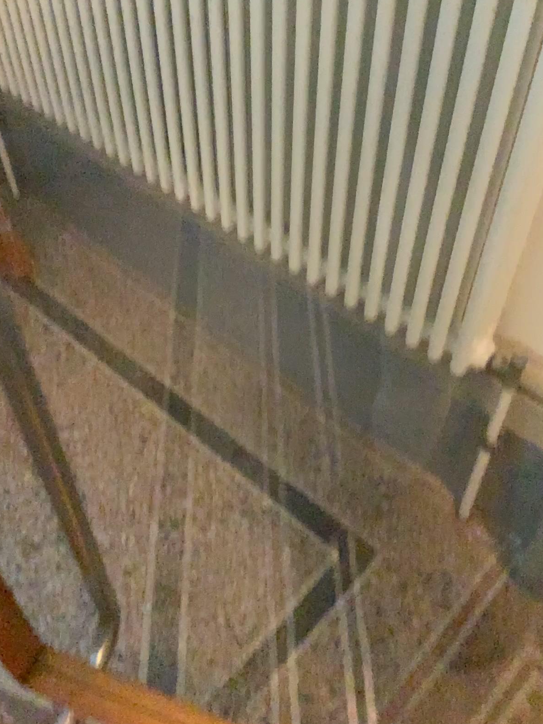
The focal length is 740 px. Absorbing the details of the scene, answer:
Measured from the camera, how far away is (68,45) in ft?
4.95

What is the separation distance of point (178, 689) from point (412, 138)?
100 centimetres

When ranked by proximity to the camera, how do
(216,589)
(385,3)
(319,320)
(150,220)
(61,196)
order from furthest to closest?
(61,196)
(150,220)
(319,320)
(216,589)
(385,3)

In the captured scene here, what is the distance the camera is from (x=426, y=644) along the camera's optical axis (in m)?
1.36

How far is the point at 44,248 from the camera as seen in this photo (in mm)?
2065

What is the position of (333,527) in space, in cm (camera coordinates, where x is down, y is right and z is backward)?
(34, 13, -151)

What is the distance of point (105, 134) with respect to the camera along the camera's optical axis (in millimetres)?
1632

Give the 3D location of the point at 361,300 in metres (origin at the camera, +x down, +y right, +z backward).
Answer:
(-0.11, 0.16, -1.27)

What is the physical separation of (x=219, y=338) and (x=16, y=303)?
21.3 inches

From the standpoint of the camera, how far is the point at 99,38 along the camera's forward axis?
4.62 feet

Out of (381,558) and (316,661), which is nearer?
(316,661)

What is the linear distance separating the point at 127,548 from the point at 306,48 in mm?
993

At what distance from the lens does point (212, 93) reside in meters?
1.28

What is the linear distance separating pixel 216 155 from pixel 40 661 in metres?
0.92

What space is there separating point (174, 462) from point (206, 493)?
11 centimetres

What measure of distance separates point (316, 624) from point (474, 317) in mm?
656

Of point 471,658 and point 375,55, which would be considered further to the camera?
point 471,658

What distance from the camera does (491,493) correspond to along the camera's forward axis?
1.50 meters

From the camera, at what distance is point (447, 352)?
45.4 inches

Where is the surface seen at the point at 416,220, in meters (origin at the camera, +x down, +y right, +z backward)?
(-0.18, 0.19, -0.96)

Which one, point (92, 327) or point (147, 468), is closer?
point (147, 468)

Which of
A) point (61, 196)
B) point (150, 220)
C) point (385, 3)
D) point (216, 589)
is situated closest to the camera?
point (385, 3)

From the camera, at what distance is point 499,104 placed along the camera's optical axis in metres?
0.68
